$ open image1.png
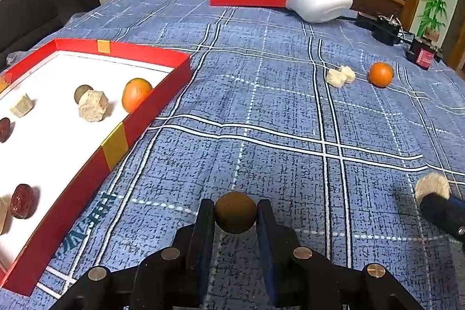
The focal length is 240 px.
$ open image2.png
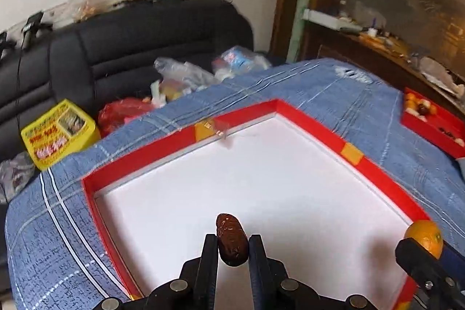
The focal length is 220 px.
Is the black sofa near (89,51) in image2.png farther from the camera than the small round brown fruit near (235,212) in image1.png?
Yes
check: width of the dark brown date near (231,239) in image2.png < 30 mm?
Yes
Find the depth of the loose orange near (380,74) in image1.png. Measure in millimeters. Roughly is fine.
262 mm
